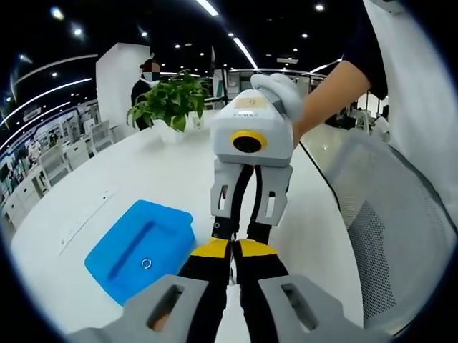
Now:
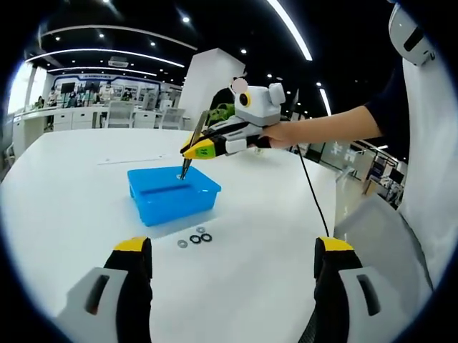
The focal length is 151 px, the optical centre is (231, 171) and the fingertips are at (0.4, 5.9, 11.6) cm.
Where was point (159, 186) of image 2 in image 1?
[122, 252]
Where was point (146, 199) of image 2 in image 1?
[117, 280]
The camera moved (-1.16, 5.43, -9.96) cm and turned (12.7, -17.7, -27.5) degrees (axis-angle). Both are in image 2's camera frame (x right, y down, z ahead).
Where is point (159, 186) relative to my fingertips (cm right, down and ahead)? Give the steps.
Match in image 1: (122, 252)
Lens distortion: large, but it has little effect on this depth
Without the rotation = (122, 252) rotated by (-12.7, 17.7, 27.5) degrees = (145, 232)
Shift in y = 232 − 186 = 46 px
Pixels from centre = 232 − 171 = 61 px
Depth = (focal length × move down − pixels from centre × move ahead) / shift = (151 × 5.43 − 61 × (-9.96)) / 46 = (819.93 − (-607.56)) / 46 = 1427.49 / 46 = 31.0 cm
Right of the camera ≈ -16.0 cm
Down from the camera ≈ 3.4 cm
From the fingertips = (right, down, depth) − fingertips = (-16.0, 3.4, 31.0) − (0.4, 5.9, 11.6) = (-16.4, -2.5, 19.4) cm
Between the fingers? no
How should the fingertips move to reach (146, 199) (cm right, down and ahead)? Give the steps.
Match in image 1: (117, 280)
Lens distortion: too large to triangulate
Depth by eye ≈ 27.0 cm
Right of the camera ≈ -17.5 cm
Down from the camera ≈ 5.5 cm
From the fingertips = (right, down, depth) − fingertips = (-17.5, 5.5, 27.0) − (0.4, 5.9, 11.6) = (-17.9, -0.4, 15.4) cm
Between the fingers? no
